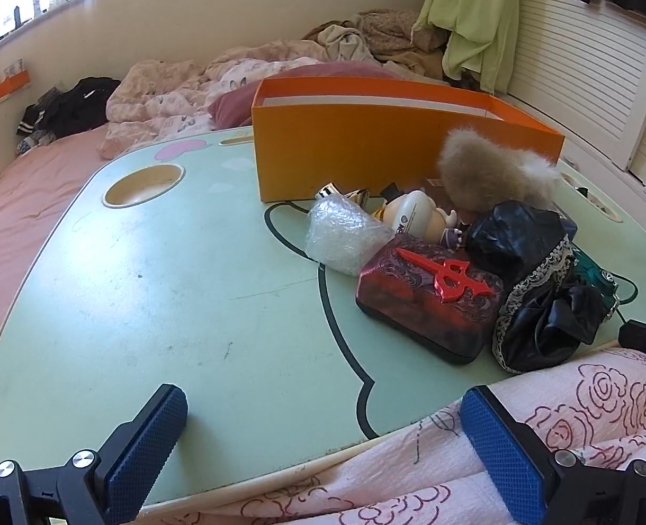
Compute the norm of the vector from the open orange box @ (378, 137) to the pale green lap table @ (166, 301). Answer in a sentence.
Measured point to point, the open orange box @ (378, 137) and the pale green lap table @ (166, 301) are 15.6 centimetres apart.
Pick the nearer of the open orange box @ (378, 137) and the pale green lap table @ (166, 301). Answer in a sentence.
In the depth comparison of the open orange box @ (378, 137) and the pale green lap table @ (166, 301), the closer one is the pale green lap table.
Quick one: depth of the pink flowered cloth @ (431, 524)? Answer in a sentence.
From where the picture was taken, the pink flowered cloth @ (431, 524) is about 6.5 centimetres away.
